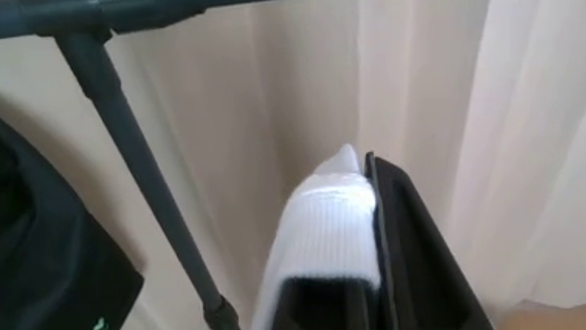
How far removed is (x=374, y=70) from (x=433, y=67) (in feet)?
0.250

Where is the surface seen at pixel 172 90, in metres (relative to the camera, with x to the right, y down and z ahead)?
(-0.144, -0.090, 0.629)

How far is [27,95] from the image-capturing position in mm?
624

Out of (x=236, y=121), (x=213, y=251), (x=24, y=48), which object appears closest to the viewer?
(x=24, y=48)

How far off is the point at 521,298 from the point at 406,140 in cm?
77.3

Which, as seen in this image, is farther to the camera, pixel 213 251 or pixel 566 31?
pixel 213 251

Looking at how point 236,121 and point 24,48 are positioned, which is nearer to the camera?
point 24,48

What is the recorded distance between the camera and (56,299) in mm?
631

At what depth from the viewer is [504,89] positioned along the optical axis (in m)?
0.672

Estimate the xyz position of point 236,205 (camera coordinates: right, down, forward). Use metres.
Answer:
(-0.090, 0.065, 0.826)

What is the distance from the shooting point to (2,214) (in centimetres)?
57.4

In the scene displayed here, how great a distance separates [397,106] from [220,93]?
23.9 centimetres

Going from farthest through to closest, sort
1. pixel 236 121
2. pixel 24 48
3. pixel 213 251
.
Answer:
pixel 213 251, pixel 236 121, pixel 24 48

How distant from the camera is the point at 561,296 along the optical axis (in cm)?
128.3

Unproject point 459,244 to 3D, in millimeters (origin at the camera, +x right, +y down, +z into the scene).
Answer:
(332, 157, 985)

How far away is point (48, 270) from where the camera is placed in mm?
622

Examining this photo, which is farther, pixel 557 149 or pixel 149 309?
pixel 149 309

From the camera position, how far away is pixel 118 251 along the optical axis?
2.506 feet

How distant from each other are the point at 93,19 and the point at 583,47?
23.35 inches

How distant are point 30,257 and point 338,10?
18.16 inches

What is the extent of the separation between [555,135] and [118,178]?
0.664 m

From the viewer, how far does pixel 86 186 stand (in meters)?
0.759

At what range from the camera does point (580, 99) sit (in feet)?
2.300
